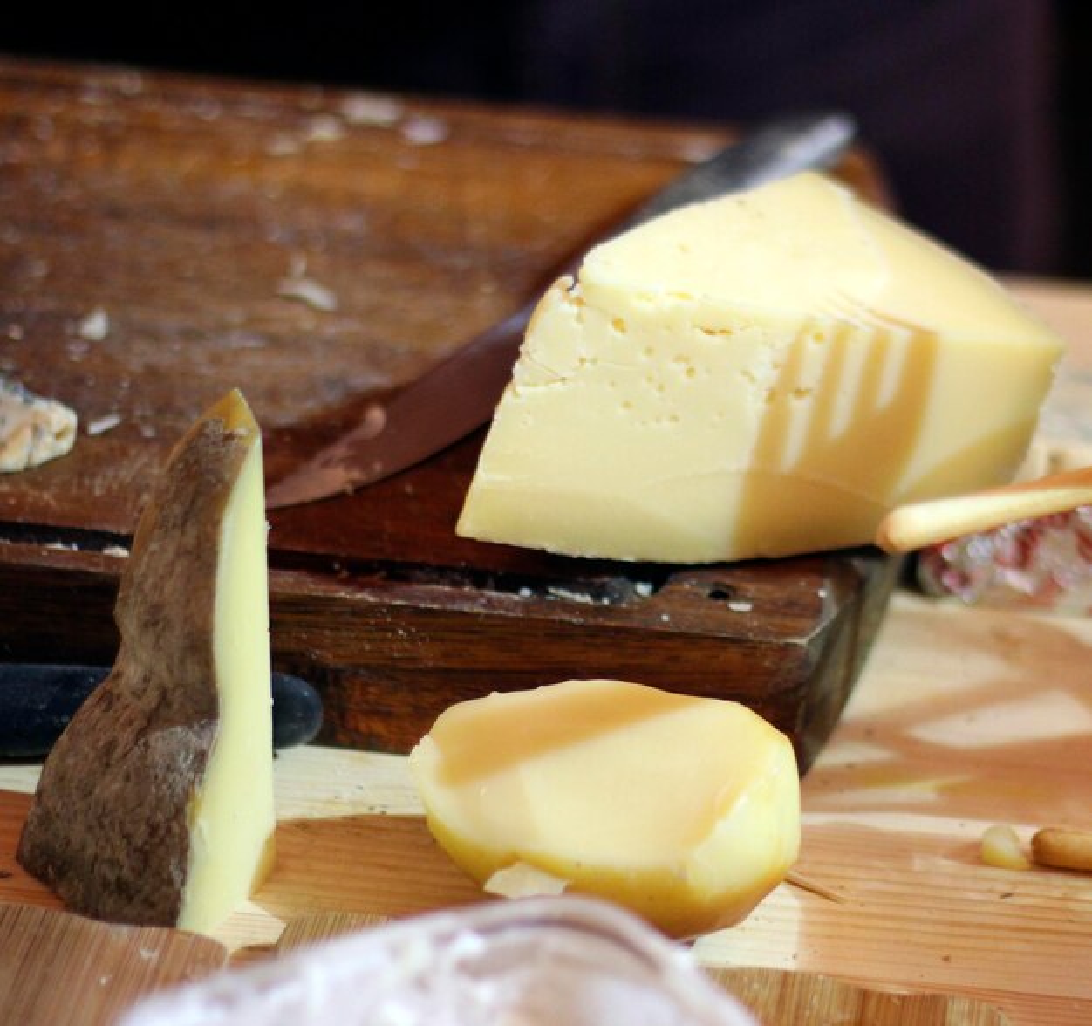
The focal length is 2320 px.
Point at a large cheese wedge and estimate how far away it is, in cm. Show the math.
Location: (757, 388)
Opposite edges: (485, 445), (1040, 325)
Size in pixels = √((1040 - 485)² + (445 - 325)²) = 568 px
Real size ≈ 16.3 cm
Distance from the camera = focal length × real size / size in pixels = 2320 × 16.3 / 568 = 66.6 cm
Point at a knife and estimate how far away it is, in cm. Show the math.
Location: (496, 349)
Opposite edges: (271, 506), (841, 114)
Size in pixels = √((841 - 271)² + (506 - 114)²) = 692 px
Real size ≈ 21.8 cm
Distance from the camera = focal length × real size / size in pixels = 2320 × 21.8 / 692 = 73.1 cm
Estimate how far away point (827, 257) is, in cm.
68.9
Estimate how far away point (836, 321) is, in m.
0.663
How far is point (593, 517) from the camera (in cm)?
66.3
